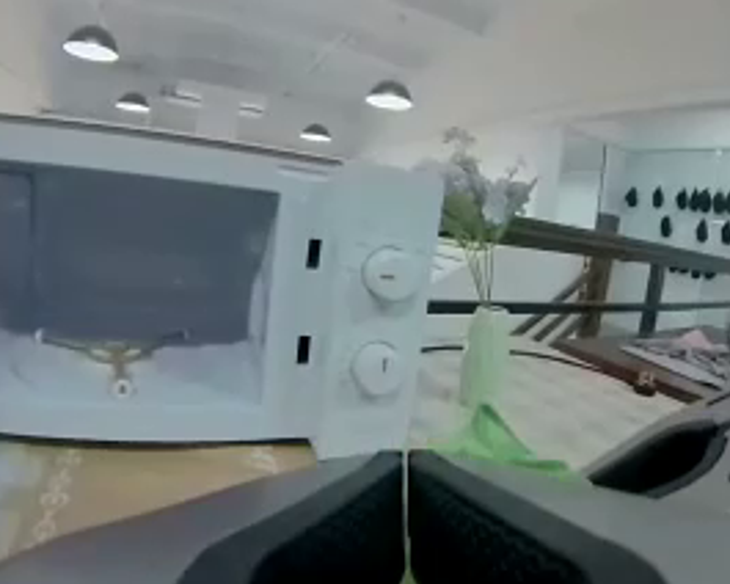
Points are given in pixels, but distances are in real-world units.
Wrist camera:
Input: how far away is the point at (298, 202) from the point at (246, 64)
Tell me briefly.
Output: Somewhere around 6055 millimeters.
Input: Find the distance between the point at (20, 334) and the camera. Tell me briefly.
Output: The point at (20, 334) sits about 392 millimeters away.
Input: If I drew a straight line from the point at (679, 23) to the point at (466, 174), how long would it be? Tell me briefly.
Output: Straight line: 3587 millimeters.
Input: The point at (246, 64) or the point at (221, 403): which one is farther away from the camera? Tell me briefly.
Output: Probably the point at (246, 64).
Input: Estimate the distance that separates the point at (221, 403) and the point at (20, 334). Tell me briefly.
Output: That's roughly 264 millimeters.
